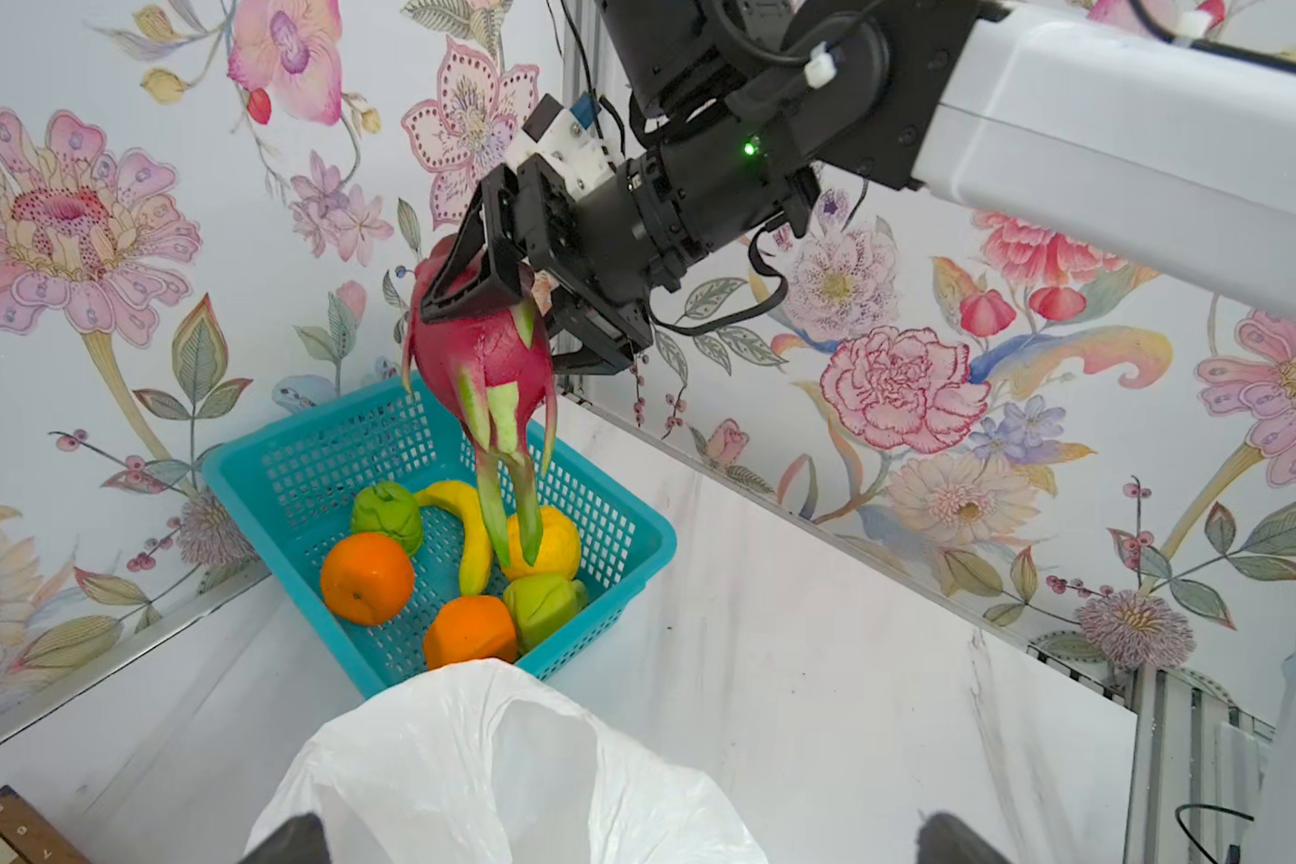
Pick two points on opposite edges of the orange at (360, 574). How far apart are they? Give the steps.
Real size ≈ 7.4 cm
Endpoints: (327, 558), (409, 599)
Size in pixels = sqrt((409 - 327)^2 + (599 - 558)^2) = 92 px
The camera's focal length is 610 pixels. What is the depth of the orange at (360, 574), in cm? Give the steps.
Distance = focal length * real size / size in pixels = 610 * 7.4 / 92 = 49.1 cm
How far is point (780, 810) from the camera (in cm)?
46.6
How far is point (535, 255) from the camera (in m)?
0.295
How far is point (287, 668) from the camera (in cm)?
51.3
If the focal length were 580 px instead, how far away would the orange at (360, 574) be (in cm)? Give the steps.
Distance = focal length * real size / size in pixels = 580 * 7.4 / 92 = 46.7 cm
